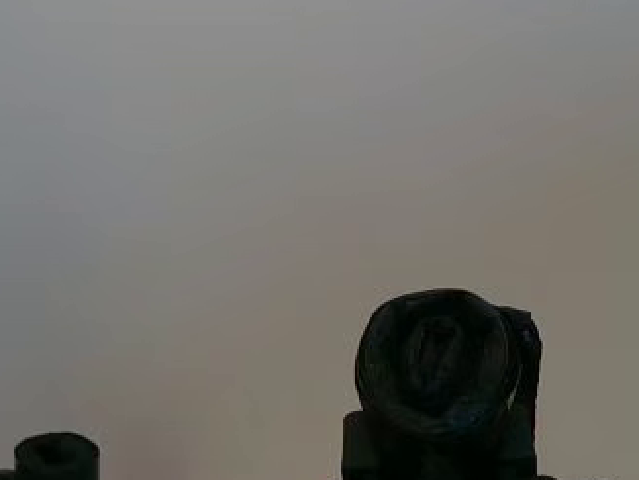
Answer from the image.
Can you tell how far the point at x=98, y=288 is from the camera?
0.513 m
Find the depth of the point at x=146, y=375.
0.526 m
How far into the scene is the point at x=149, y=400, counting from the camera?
0.532 m
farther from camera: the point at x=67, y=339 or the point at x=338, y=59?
the point at x=67, y=339
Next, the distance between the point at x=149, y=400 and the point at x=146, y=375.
0.019 m
